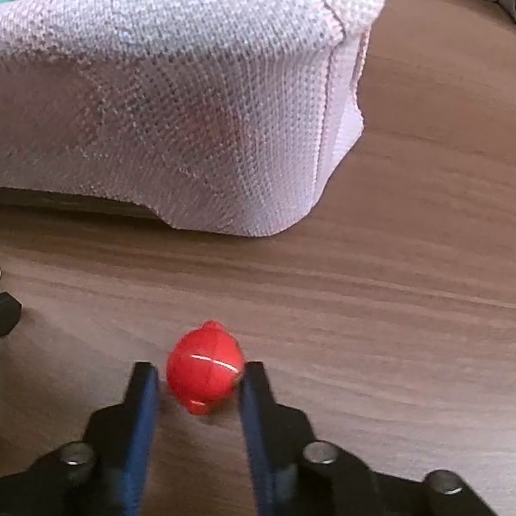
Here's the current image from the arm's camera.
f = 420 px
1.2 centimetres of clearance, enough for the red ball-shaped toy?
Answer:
No.
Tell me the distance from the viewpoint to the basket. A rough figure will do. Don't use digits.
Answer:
Nine centimetres.
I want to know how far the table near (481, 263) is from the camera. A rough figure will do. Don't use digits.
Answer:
Fourteen centimetres.
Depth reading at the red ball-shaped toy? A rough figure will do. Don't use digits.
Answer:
Eleven centimetres.
